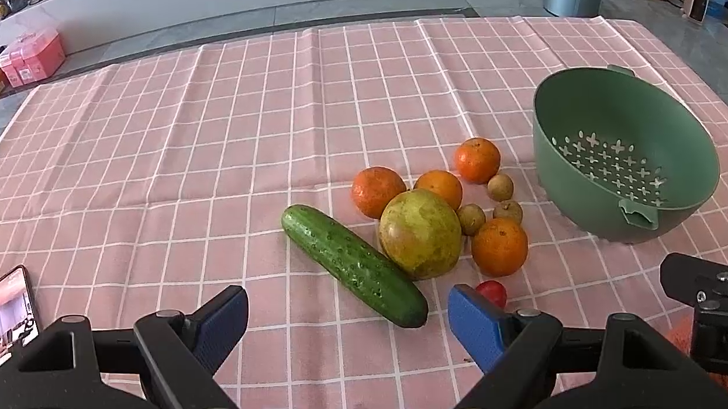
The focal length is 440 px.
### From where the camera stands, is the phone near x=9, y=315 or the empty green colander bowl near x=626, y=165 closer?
the phone

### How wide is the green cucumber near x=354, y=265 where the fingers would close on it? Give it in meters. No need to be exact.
0.04 m

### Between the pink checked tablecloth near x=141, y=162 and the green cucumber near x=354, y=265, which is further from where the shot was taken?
the pink checked tablecloth

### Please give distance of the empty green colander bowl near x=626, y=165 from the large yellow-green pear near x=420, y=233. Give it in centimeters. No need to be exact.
28 cm

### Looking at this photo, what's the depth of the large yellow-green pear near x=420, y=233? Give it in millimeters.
308 mm

